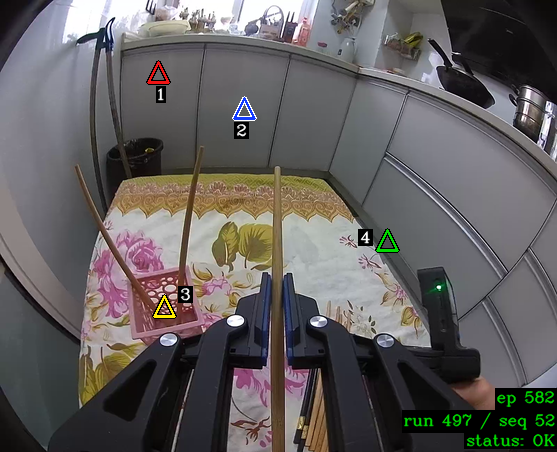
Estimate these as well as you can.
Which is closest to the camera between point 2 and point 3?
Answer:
point 3
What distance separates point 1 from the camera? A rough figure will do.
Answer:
65cm
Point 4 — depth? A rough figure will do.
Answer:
90cm
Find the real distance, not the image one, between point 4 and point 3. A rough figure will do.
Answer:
93cm
